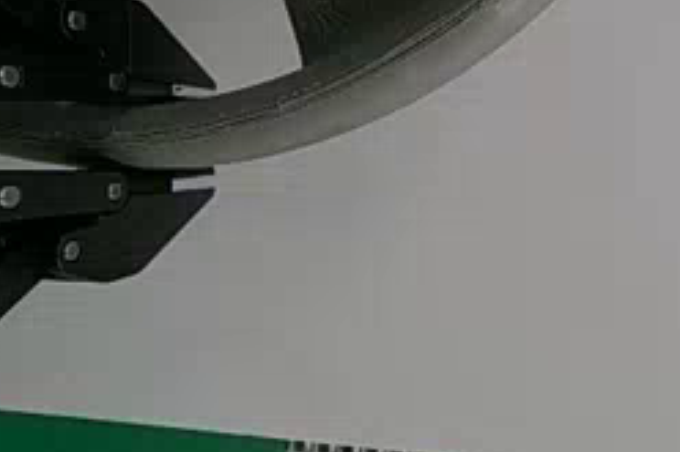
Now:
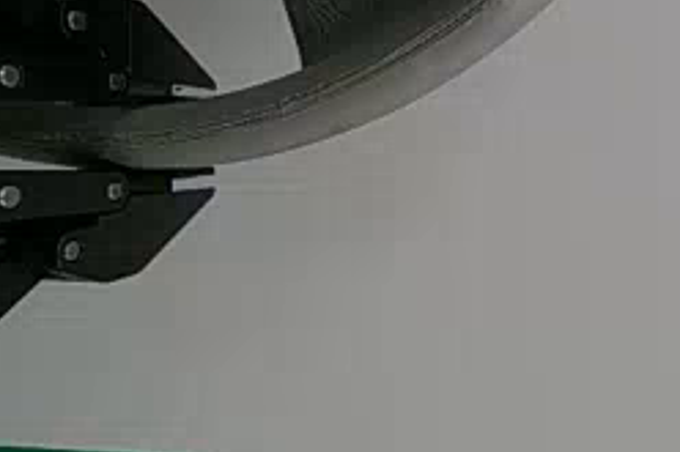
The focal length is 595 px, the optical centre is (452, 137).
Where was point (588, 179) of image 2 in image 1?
[532, 192]
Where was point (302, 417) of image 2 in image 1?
[263, 393]
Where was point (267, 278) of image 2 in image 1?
[237, 265]
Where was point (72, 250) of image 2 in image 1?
on the gripper
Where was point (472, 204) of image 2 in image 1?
[428, 208]
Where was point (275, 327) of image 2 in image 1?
[242, 310]
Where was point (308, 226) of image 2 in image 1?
[277, 220]
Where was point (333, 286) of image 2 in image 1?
[297, 275]
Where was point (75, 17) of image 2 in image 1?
on the gripper
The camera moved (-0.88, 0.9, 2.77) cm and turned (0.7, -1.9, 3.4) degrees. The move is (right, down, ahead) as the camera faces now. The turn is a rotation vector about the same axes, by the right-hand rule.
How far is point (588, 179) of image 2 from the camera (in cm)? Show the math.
In image 1: (532, 192)
Lens distortion: small
Without the rotation = (532, 192) rotated by (-0.7, 1.9, -3.4) degrees = (556, 194)
Parallax in x = 556 − 588 = -32 px
Pixels from centre = 556 − 452 = 104 px
Depth = (focal length × move right − pixels from centre × move ahead) / parallax = (595 × (-0.88) − 104 × 2.77) / (-32) = (-523.6 − 288.08) / (-32) = -811.68 / (-32) = 25.4 cm
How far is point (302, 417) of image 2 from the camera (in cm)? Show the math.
In image 1: (263, 393)
Lens distortion: small
Without the rotation = (263, 393) rotated by (-0.7, 1.9, -3.4) degrees = (299, 409)
Parallax in y = 409 − 417 = -8 px, too small to triangulate
Depth by eye ≈ 26.0 cm
